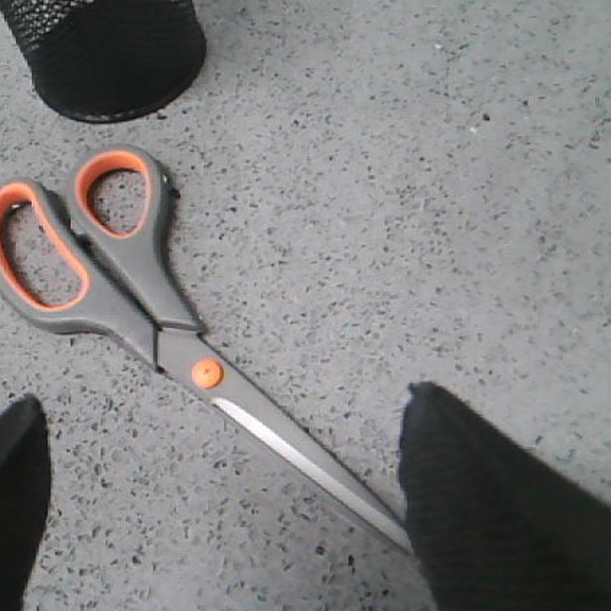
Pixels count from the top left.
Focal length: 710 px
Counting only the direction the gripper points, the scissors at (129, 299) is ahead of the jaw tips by 13.6 cm.
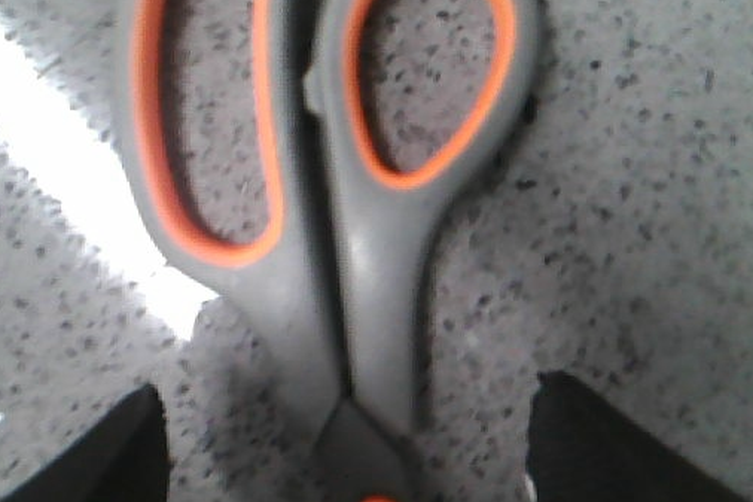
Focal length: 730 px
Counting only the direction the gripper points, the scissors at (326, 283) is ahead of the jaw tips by 2.5 cm.
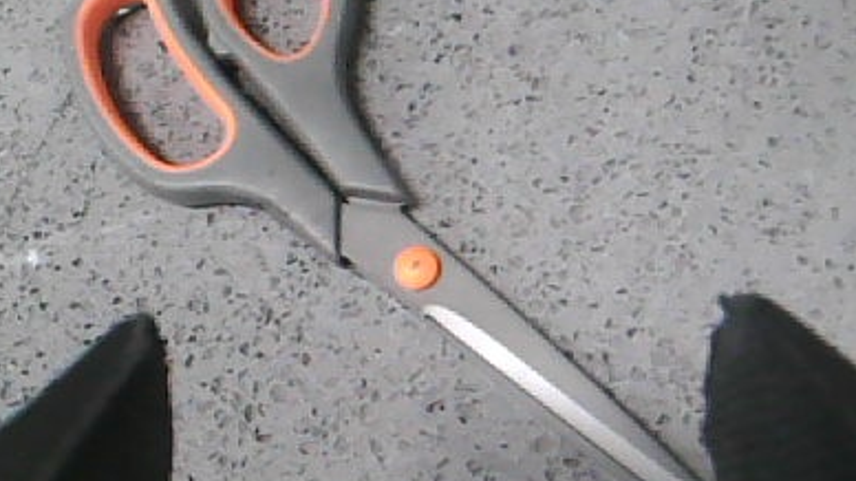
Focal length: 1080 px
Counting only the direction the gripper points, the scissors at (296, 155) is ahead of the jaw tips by 13.5 cm.
